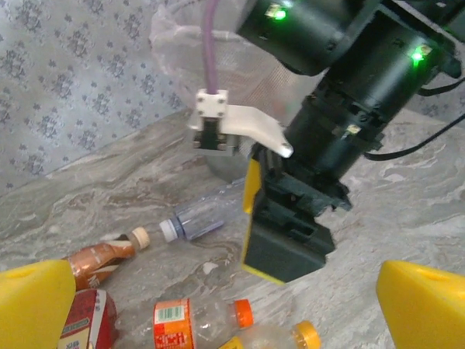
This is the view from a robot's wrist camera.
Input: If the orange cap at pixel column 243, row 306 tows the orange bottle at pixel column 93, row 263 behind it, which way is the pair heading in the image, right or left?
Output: right
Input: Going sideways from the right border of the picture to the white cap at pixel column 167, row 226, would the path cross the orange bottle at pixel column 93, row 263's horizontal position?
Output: no
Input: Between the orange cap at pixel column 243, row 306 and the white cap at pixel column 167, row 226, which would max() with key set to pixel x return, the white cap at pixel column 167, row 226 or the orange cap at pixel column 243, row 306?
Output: the orange cap
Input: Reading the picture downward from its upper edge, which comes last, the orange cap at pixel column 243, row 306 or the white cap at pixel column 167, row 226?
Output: the orange cap
